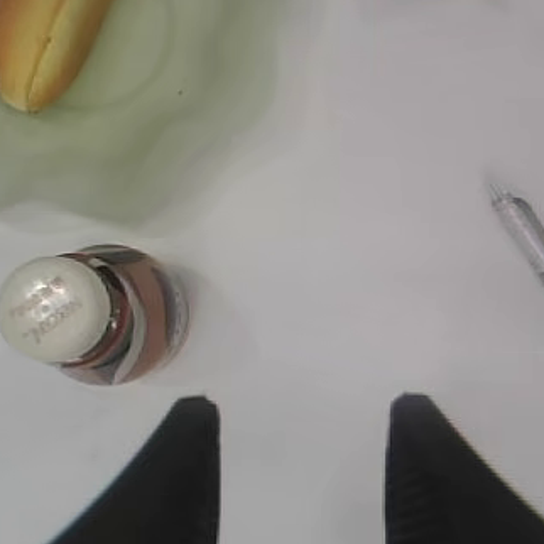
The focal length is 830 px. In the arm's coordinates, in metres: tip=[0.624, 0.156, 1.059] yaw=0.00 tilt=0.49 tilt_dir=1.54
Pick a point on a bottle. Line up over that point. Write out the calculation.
Bottle: at (100, 311)
Going straight down, the gripper lands at: (283, 371)
Gap right in the image: about -0.057 m
Gap up in the image: about 0.024 m
Image right, in the arm's axes = (cos(yaw), sin(yaw)) = (cos(0.00), sin(0.00)) = (1.000, 0.000)
Image up, in the arm's axes = (-sin(yaw), cos(yaw)) = (0.000, 1.000)
Move = gap right * image right + gap up * image up = -0.057 * (1.000, 0.000) + 0.024 * (0.000, 1.000) = (-0.057, 0.024) m
Goal = tip + move = (0.624, 0.156) + (-0.057, 0.024) = (0.567, 0.180) m
Length of the move = sqrt((-0.057)^2 + 0.024^2) = 0.062 m
Lined up before moving (within 0.02 m)? 0.062 >= 0.02, so no
